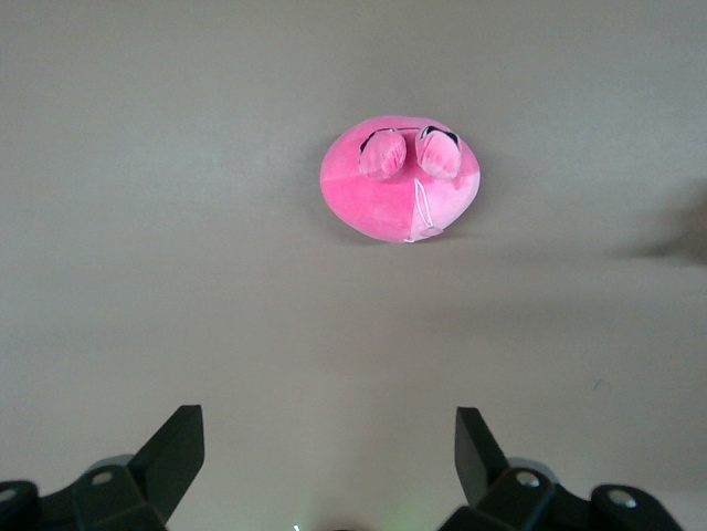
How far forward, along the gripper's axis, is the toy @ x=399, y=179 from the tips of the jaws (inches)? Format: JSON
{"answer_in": 12.5}
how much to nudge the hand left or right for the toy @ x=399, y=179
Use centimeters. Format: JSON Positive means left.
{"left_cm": -5.6}
